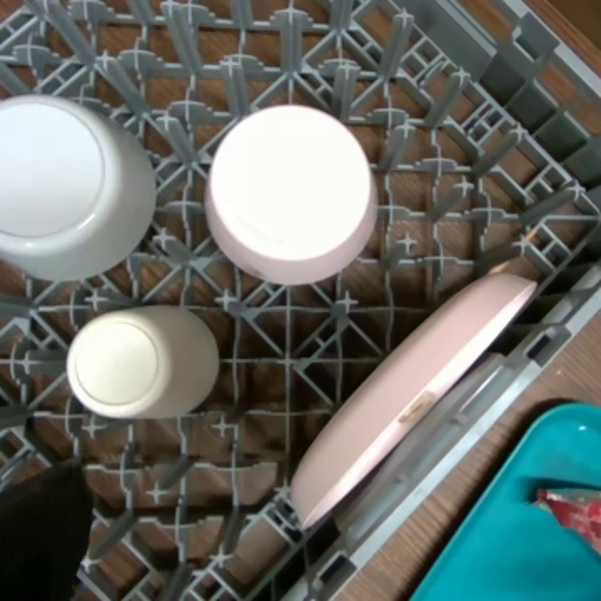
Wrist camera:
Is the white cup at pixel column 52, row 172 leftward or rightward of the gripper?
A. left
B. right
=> A
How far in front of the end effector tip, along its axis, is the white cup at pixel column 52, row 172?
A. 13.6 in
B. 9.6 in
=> B
